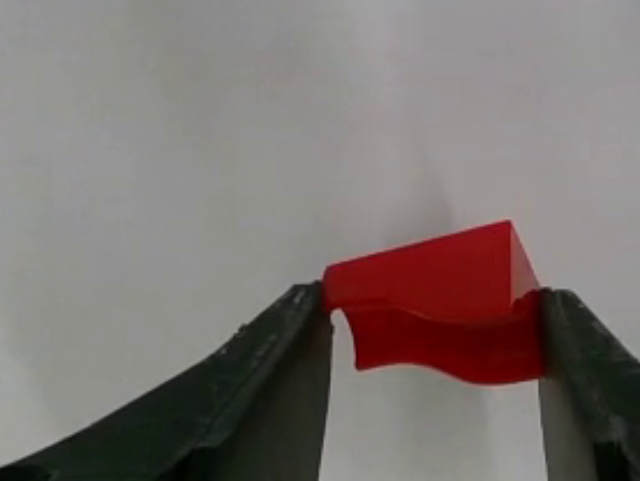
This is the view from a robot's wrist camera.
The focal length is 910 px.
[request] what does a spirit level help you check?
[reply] it helps you check whether a surface is perfectly horizontal or vertical.
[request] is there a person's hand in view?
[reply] no, there's no hand in view.
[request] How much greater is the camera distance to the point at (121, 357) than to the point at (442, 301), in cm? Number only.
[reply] 7.2
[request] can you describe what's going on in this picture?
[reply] a red block-like piece with a wavy, curved side is between two dark gripper fingers. behind it is a plain, pale grey surface with nothing else on it.
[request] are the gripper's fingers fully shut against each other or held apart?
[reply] held apart
